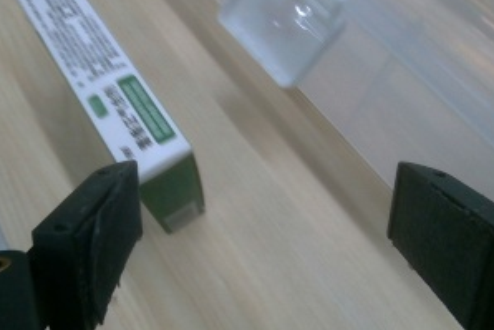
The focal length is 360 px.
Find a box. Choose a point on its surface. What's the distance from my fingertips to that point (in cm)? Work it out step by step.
Where the fingertips would meet: pixel (259, 178), depth ≈ 11.2 cm
Box: pixel (140, 133), depth ≈ 13.9 cm
Forward = object depth − fingertip depth = 13.9 − 11.2 = 2.7 cm
Right of the fingertips ≈ -4.4 cm
Down from the fingertips ≈ -1.6 cm
Straight-line distance = √(forward² + right² + down²) = √(2.7² + (-4.4)² + (-1.6)²) = 5.4 cm
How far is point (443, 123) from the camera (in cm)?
19.5
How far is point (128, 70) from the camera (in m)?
0.15
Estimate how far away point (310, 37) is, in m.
0.19
